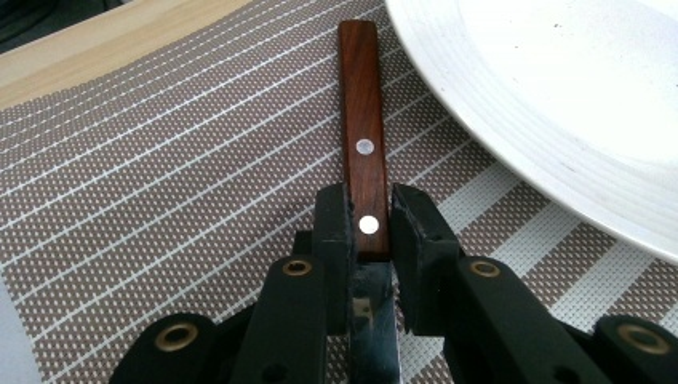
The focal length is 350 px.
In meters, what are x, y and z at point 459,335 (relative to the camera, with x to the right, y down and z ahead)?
(0.024, 0.028, 0.068)

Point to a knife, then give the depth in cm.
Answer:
(363, 160), 9.9 cm

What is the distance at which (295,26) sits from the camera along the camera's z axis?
0.151 meters

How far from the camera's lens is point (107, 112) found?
0.134 meters

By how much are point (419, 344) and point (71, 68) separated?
194 mm

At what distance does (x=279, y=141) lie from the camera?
12.6cm

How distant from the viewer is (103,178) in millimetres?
118

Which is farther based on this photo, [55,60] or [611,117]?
[55,60]

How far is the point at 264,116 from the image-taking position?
130mm

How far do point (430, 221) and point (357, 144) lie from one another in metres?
0.034

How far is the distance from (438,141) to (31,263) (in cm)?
14.0

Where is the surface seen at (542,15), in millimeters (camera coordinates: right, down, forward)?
(87, -76, 147)

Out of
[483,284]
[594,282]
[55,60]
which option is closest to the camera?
[483,284]

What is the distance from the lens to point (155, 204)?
0.115m

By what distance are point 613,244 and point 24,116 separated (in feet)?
0.760

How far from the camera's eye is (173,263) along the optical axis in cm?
10.7

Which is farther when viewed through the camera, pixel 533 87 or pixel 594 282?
pixel 533 87

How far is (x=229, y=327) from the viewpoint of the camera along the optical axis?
0.207ft
